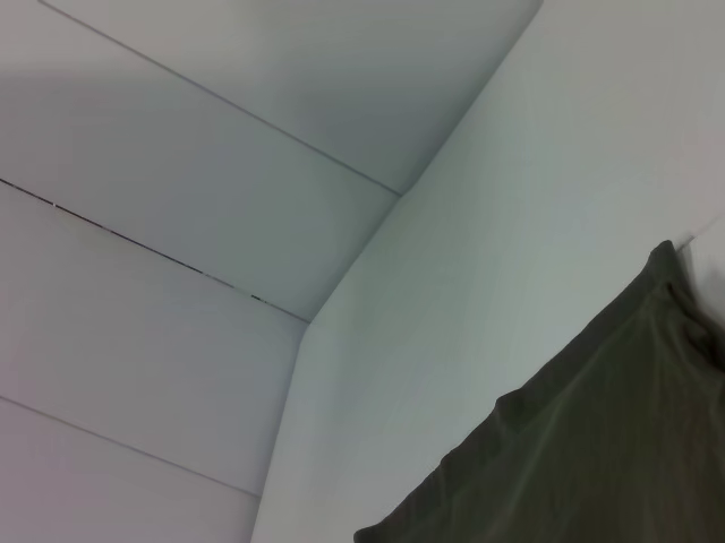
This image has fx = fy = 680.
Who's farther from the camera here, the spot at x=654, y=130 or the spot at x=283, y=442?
The spot at x=283, y=442.
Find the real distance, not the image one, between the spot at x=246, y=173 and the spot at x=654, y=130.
Roughly 29.4 in.
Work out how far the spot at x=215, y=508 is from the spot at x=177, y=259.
Roughly 18.2 in.
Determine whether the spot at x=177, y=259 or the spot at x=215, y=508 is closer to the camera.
The spot at x=215, y=508.
